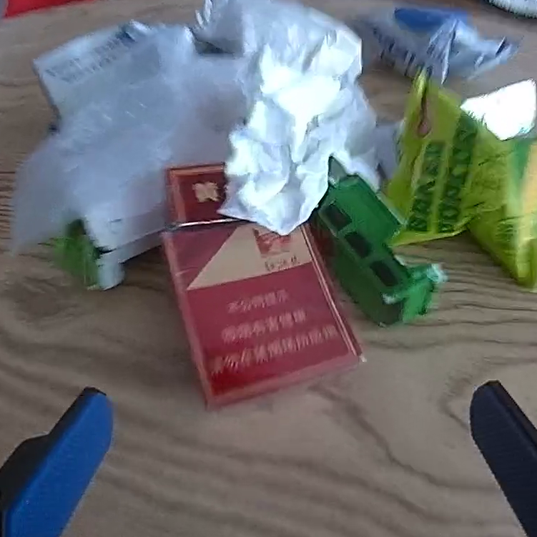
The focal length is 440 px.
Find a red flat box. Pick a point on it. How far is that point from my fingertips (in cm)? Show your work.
Where the fingertips would meet: at (296, 391), depth ≈ 12.9 cm
Red flat box: at (260, 303), depth ≈ 15.1 cm
Ahead = object depth - fingertip depth = 15.1 - 12.9 = 2.2 cm
Right of the fingertips ≈ -1.2 cm
Down from the fingertips ≈ -2.5 cm
Total distance = √(ahead² + right² + down²) = √(2.2² + (-1.2)² + (-2.5)²) = 3.5 cm
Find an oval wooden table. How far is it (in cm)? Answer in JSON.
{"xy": [361, 516], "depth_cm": 13.5}
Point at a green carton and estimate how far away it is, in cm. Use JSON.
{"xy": [372, 251], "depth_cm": 16.2}
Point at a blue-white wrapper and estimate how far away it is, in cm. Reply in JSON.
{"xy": [433, 38], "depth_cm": 24.5}
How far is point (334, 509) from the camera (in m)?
0.137
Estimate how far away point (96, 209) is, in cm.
16.5
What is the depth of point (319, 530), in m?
0.133
